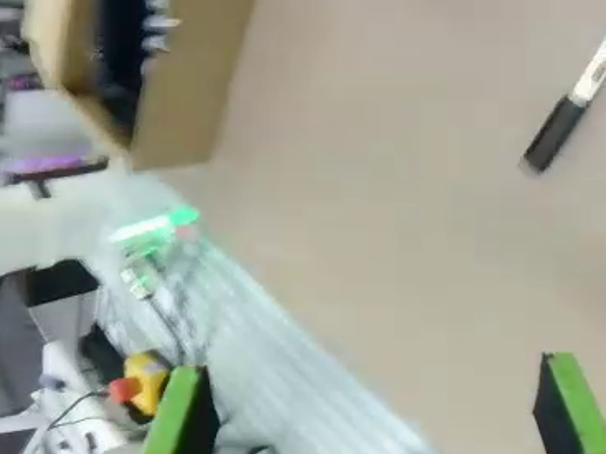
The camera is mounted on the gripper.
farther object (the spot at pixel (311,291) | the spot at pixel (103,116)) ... The spot at pixel (103,116)
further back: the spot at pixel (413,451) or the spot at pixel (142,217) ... The spot at pixel (142,217)
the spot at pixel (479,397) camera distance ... 38.0 cm
